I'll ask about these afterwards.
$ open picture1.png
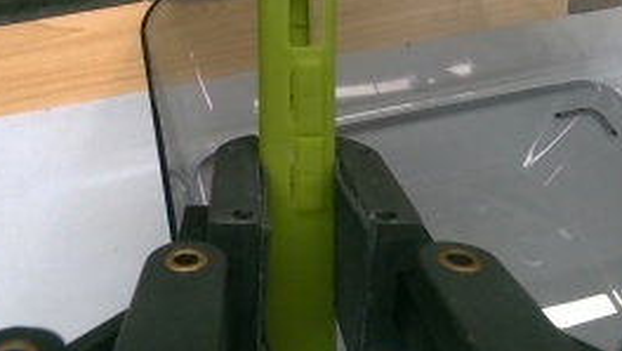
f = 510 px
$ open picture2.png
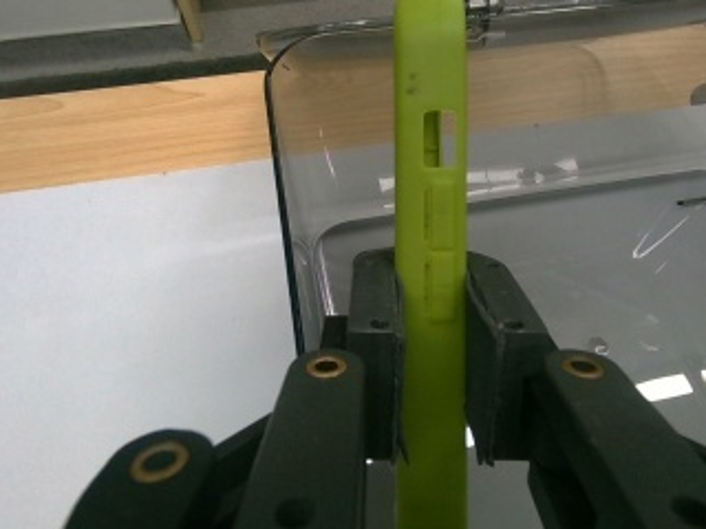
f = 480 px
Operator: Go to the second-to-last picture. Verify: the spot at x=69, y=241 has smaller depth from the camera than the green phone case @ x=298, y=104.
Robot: nope
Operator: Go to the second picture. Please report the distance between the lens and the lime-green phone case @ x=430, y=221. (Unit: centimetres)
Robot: Around 9.4 cm.
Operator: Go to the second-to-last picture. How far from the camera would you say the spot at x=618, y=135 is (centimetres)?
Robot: Roughly 26.8 cm from the viewpoint.
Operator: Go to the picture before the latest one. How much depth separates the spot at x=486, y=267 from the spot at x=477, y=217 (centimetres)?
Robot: By about 16.3 cm.
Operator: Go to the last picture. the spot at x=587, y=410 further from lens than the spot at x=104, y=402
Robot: nope
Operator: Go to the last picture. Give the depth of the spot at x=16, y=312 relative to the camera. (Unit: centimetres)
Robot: Somewhere near 21.3 cm.
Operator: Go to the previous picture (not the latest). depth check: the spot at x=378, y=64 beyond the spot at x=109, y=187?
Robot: yep
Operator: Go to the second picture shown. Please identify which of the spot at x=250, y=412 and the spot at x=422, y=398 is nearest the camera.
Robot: That would be the spot at x=422, y=398.
